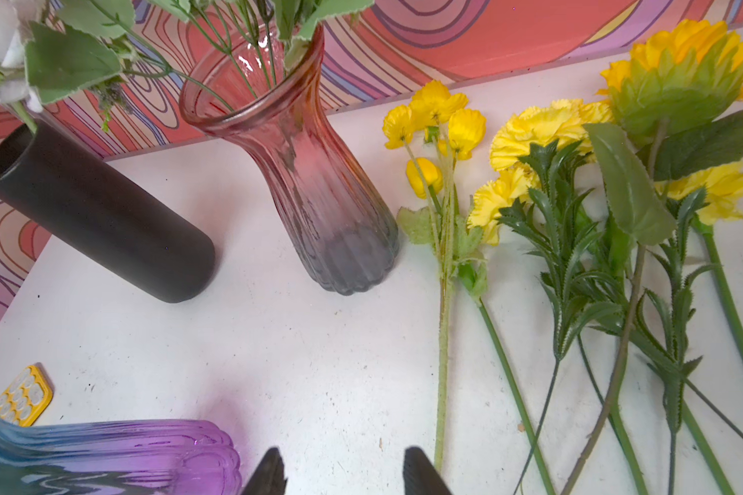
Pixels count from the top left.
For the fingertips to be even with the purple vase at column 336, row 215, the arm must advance 8.3 inches.
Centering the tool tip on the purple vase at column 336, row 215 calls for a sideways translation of 0.3 inches to the left.
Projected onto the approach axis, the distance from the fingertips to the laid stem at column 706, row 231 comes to 7.5 inches.
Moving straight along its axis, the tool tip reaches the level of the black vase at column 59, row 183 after 9.7 inches.
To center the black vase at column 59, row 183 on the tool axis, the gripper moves 10.4 inches to the left and 0.7 inches up.
